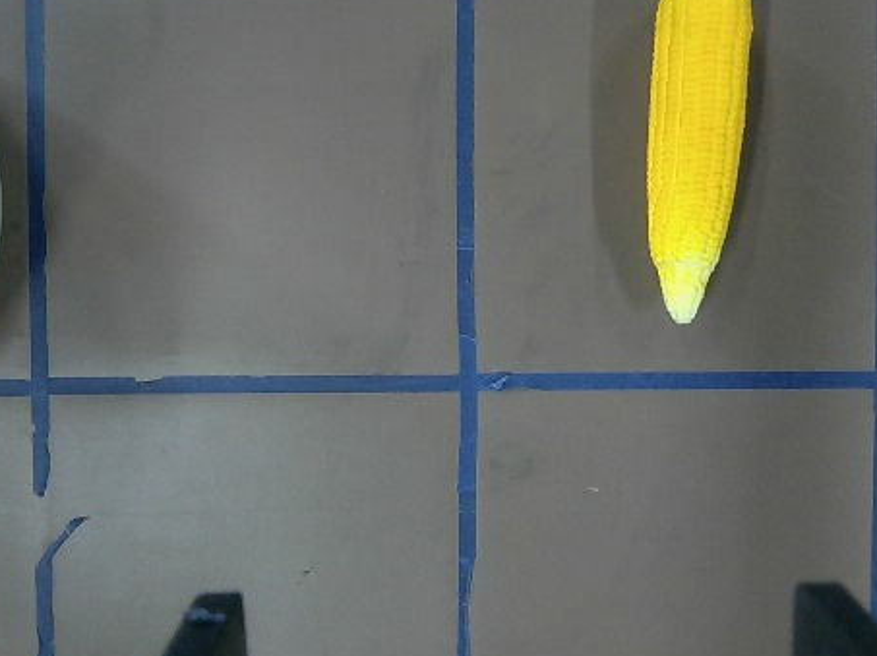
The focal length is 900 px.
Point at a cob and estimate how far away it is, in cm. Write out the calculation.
Pixel: (703, 22)
Edge pixels: (649, 140), (740, 147)
Apparent size = sqrt((740 - 649)^2 + (147 - 140)^2) = 91 px
True size ≈ 4.6 cm
Depth = focal length * true size / apparent size = 900 * 4.6 / 91 = 45.5 cm
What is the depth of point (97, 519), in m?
0.519
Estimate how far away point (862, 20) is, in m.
0.505
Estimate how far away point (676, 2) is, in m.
0.466
